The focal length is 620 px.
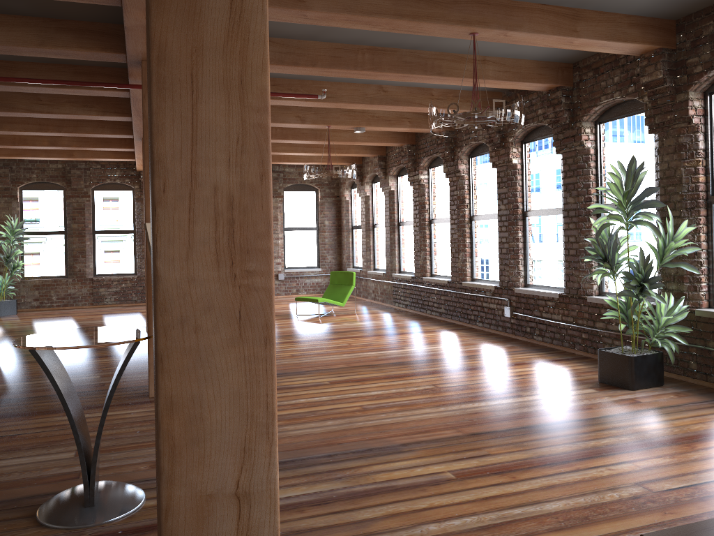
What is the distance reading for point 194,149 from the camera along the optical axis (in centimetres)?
150

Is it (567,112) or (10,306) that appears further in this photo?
(10,306)

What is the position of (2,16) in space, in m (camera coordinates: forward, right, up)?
(5.26, -3.02, 1.90)

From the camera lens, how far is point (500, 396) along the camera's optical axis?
5.40 meters

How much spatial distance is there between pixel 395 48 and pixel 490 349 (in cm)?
379

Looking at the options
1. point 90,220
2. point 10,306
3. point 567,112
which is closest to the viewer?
point 567,112

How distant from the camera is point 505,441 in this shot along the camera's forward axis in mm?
4220

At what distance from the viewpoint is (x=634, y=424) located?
4.53 metres

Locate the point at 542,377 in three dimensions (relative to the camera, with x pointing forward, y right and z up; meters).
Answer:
(6.08, 1.82, -1.36)

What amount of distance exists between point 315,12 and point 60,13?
7.61 ft

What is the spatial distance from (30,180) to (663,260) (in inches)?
506

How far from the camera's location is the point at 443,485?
349 cm

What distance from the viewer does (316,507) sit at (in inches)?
128

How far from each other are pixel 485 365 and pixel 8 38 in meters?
5.55

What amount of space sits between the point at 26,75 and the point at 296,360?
14.1 feet

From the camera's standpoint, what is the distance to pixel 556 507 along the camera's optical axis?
3184mm

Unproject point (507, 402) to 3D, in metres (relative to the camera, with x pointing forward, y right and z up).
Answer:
(5.21, 1.27, -1.37)

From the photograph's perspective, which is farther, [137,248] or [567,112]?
[137,248]

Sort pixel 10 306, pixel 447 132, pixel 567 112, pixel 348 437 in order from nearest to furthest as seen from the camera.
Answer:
pixel 348 437
pixel 447 132
pixel 567 112
pixel 10 306

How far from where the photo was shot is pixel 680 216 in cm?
584

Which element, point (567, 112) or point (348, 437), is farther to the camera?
point (567, 112)

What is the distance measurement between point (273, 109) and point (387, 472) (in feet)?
20.9

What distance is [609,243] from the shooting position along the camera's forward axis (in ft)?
18.5
